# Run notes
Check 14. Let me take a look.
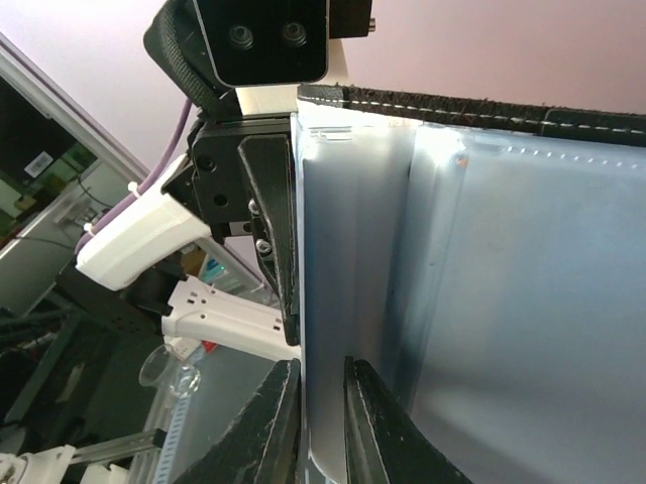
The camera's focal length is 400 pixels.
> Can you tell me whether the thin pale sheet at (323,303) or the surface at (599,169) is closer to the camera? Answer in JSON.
{"value": "surface at (599,169)"}
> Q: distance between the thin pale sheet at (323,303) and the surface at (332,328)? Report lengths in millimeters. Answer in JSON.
{"value_mm": 7}
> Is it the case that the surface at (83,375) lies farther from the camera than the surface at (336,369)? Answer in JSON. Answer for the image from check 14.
{"value": true}
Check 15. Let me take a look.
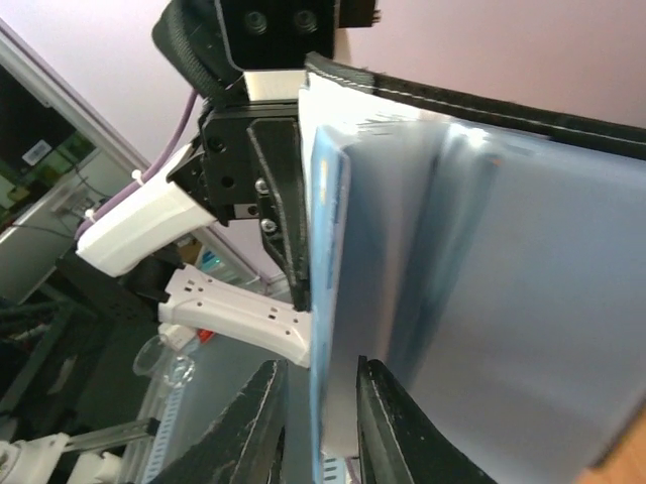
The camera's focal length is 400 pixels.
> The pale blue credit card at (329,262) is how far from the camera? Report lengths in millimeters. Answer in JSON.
{"value_mm": 93}
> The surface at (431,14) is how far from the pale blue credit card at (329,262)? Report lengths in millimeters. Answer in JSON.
{"value_mm": 551}
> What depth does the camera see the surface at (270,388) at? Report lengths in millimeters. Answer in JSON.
{"value_mm": 75}
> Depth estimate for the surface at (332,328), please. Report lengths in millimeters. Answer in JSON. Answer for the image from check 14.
{"value_mm": 90}
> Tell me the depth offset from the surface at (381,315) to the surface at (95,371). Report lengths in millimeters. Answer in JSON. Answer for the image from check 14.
{"value_mm": 2919}
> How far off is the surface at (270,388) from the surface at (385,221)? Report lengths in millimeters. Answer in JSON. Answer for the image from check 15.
{"value_mm": 43}
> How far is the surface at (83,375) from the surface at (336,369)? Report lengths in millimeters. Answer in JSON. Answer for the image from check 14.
{"value_mm": 3654}
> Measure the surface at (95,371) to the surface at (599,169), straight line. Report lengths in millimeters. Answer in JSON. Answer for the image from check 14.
{"value_mm": 3584}
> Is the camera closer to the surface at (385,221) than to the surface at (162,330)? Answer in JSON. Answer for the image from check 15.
{"value": true}
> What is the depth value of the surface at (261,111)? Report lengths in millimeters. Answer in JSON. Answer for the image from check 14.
{"value_mm": 178}
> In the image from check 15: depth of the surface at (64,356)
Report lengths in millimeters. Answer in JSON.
{"value_mm": 3239}
